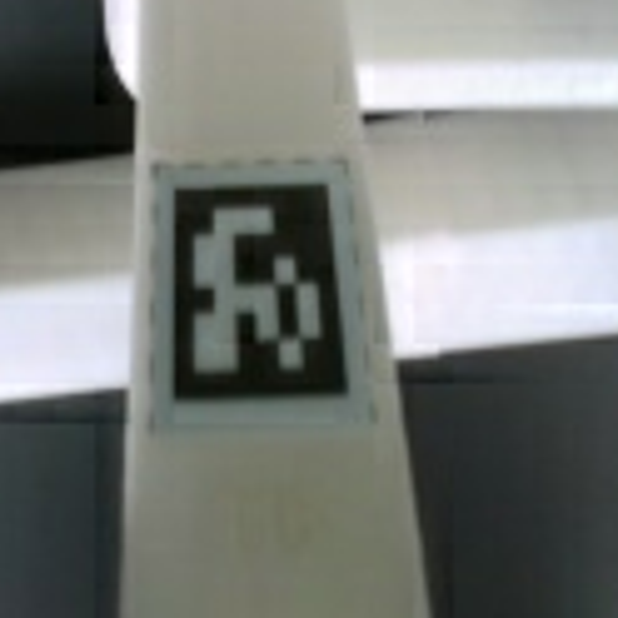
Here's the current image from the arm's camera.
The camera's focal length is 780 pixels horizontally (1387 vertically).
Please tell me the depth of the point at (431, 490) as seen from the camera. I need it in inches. 10.4 in.
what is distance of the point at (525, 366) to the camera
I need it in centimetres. 24.7 cm.
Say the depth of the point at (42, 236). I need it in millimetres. 196 mm.
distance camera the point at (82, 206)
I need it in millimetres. 201 mm.
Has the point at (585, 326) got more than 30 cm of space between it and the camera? No.
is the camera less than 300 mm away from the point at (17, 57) Yes.
